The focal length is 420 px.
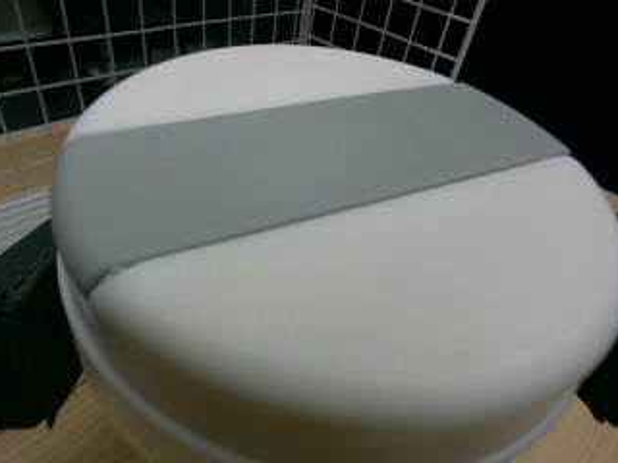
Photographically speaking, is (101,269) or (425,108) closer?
(101,269)

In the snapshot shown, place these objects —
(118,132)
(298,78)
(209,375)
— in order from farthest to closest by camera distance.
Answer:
(298,78)
(118,132)
(209,375)

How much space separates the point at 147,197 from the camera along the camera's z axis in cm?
6.2

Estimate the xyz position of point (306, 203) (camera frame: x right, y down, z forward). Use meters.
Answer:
(-0.001, -0.004, 0.066)

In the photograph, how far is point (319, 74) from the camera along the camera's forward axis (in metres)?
0.095

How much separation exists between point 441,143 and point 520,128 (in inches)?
0.81

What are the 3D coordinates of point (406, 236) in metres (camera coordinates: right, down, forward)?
(0.015, 0.001, 0.065)

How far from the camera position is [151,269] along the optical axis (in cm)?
5.4

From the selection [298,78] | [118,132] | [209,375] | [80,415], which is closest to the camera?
[209,375]

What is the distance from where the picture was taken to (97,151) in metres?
0.068

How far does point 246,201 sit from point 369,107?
39 millimetres

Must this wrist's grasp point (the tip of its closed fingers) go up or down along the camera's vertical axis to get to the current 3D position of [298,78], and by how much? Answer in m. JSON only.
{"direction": "up", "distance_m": 0.036}

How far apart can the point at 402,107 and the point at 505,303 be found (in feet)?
0.156

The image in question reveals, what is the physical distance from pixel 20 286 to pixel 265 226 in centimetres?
4.4

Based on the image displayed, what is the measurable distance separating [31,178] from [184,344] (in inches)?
13.11

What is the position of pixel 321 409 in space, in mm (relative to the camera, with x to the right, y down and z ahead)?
(1, 21, 49)

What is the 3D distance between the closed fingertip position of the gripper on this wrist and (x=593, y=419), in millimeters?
224

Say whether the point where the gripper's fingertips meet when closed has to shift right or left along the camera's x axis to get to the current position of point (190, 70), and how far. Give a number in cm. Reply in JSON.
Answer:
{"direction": "left", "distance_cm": 2.7}

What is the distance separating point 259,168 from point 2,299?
0.047m

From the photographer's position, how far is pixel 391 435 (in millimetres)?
50

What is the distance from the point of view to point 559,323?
59mm

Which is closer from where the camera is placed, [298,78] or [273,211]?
[273,211]

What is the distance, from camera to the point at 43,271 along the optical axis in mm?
71

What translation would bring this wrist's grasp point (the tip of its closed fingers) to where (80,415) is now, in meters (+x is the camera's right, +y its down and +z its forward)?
(-0.108, 0.085, 0.075)

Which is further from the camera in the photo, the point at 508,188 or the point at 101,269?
the point at 508,188

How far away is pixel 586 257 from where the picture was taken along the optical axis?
6.8 cm

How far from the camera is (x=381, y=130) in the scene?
8.2 centimetres
